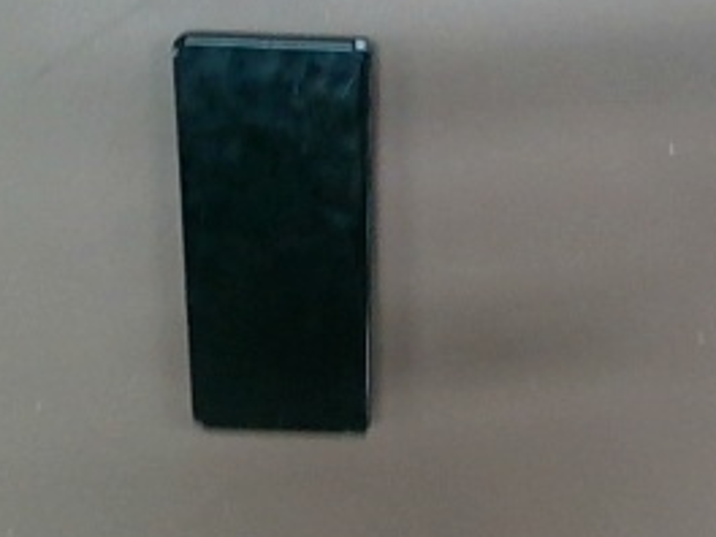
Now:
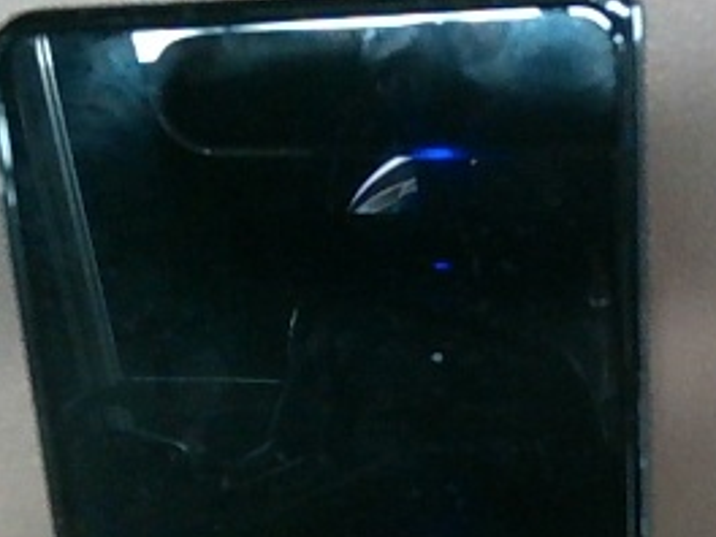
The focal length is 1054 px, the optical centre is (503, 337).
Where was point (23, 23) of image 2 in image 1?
[186, 36]
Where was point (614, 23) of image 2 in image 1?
[359, 50]
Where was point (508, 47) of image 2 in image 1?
[328, 55]
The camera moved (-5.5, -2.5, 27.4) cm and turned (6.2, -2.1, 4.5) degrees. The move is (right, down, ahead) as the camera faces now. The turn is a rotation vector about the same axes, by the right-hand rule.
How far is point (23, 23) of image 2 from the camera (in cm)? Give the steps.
Same point in image 1: (186, 36)
Lens distortion: small
Corrected for the turn = (186, 36) rotated by (-6.2, 2.1, -4.5) degrees = (217, 182)
Shift in x = 217 − 23 = 194 px
Pixels from centre = 217 − 503 = -286 px
Depth = (focal length × move right − pixels from centre × move ahead) / shift = (1054 × (-5.5) − (-286) × 27.4) / 194 = (-5797 − (-7836.4)) / 194 = 2039.4 / 194 = 10.5 cm
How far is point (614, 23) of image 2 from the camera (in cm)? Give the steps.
Same point in image 1: (359, 50)
Lens distortion: small
Corrected for the turn = (359, 50) rotated by (-6.2, 2.1, -4.5) degrees = (384, 181)
Shift in x = 384 − 614 = -230 px
Pixels from centre = 384 − 503 = -119 px
Depth = (focal length × move right − pixels from centre × move ahead) / shift = (1054 × (-5.5) − (-119) × 27.4) / (-230) = (-5797 − (-3260.6)) / (-230) = -2536.4 / (-230) = 11.0 cm
